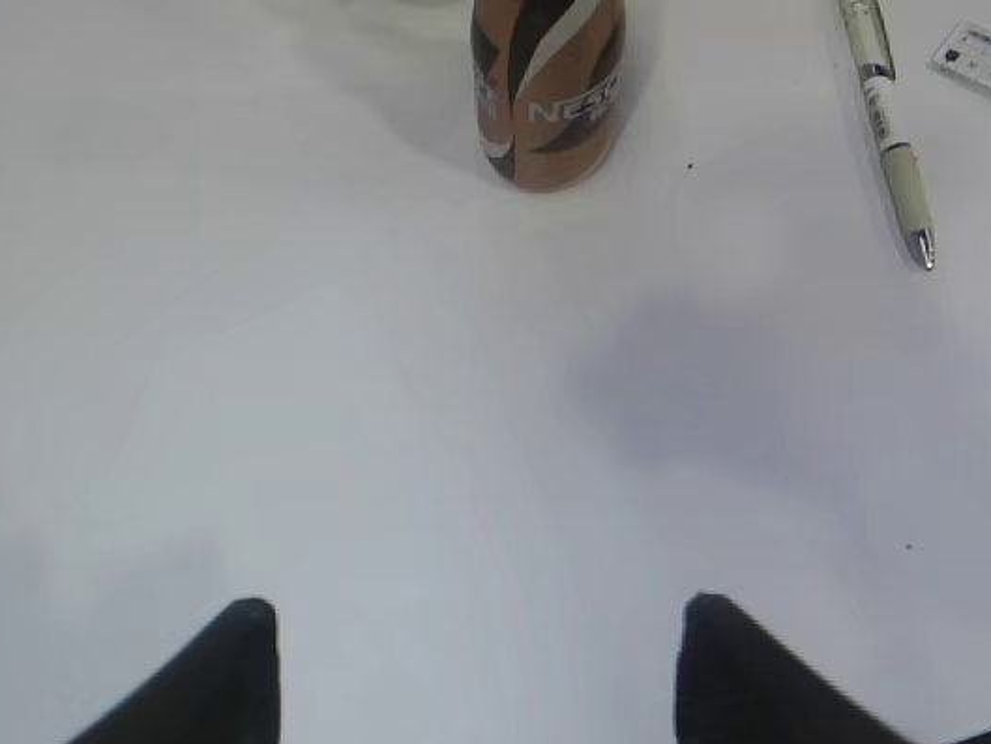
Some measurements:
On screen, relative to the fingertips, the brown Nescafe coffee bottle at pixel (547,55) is higher.
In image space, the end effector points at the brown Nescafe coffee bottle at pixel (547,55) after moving up.
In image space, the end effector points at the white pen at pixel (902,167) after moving up.
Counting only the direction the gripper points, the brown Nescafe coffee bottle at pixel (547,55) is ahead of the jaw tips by 23.1 cm.
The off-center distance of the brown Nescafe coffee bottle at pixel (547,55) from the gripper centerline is 2.6 cm right.
